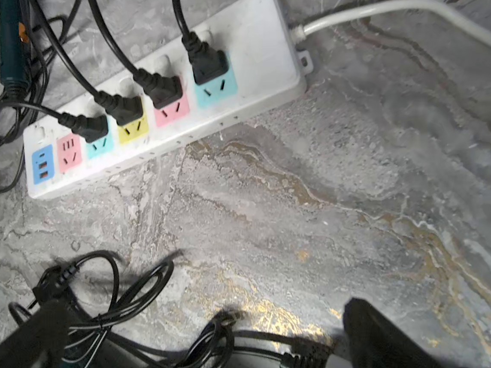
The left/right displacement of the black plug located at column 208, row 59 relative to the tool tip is 0.6 centimetres to the left.
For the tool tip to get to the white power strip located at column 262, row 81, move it 3.2 centimetres to the right, 4.0 centimetres up and 14.3 centimetres forward.
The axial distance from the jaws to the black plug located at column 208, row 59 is 14.8 centimetres.
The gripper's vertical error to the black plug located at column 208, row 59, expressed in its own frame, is 5.2 centimetres up.
